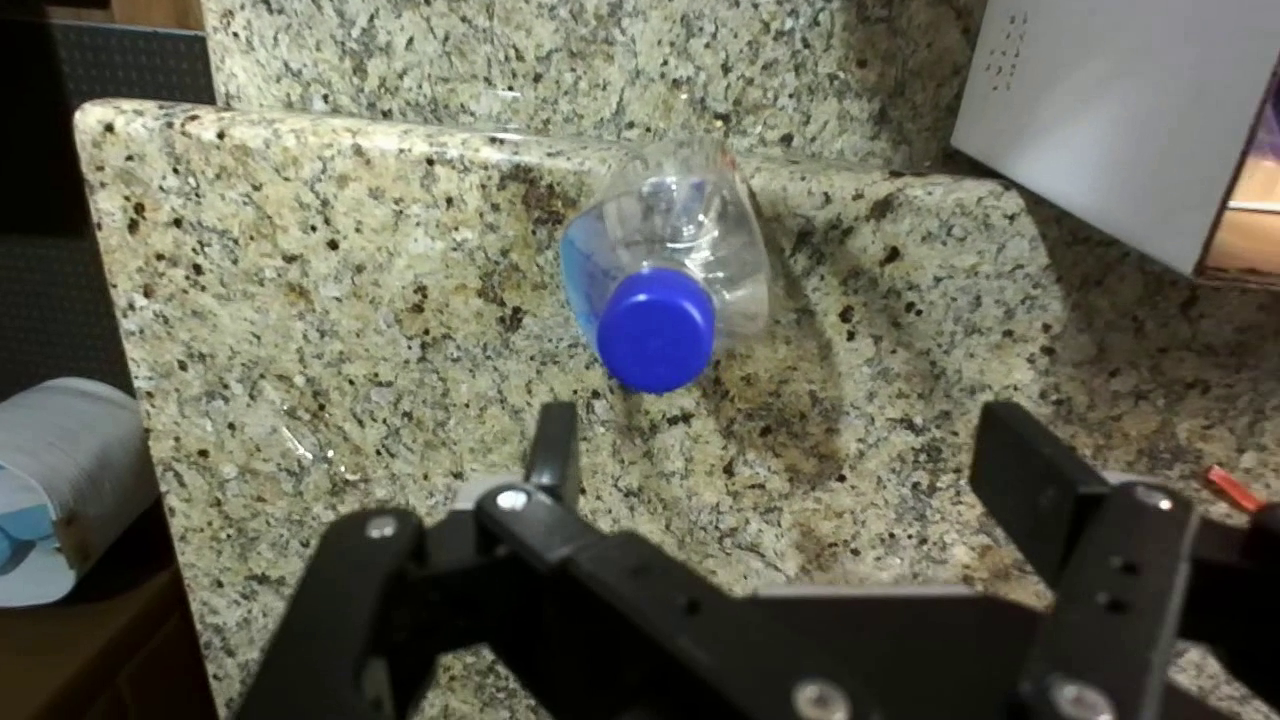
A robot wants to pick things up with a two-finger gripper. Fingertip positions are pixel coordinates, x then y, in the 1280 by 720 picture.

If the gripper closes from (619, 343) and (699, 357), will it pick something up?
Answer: No

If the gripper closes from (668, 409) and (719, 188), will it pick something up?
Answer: Yes

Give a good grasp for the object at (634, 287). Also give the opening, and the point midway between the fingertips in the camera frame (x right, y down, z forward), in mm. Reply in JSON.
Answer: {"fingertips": [[530, 299], [782, 270]], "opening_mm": 72, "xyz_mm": [2, -22, 208]}

